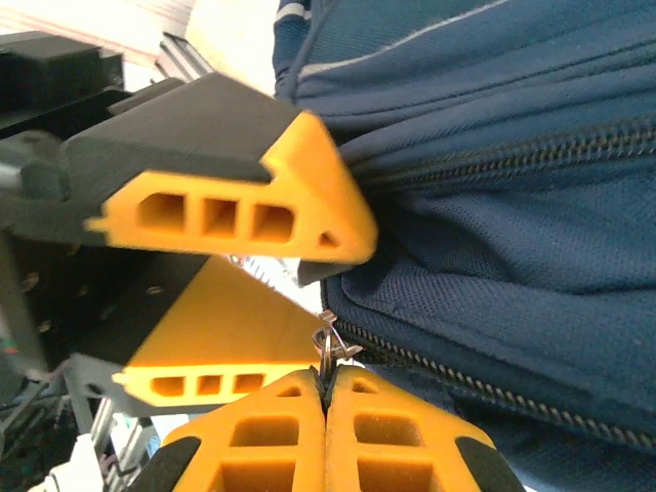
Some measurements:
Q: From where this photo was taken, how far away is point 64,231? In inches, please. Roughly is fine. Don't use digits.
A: three inches
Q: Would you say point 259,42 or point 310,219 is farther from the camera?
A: point 259,42
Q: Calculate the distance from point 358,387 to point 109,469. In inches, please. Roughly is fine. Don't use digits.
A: thirty-eight inches
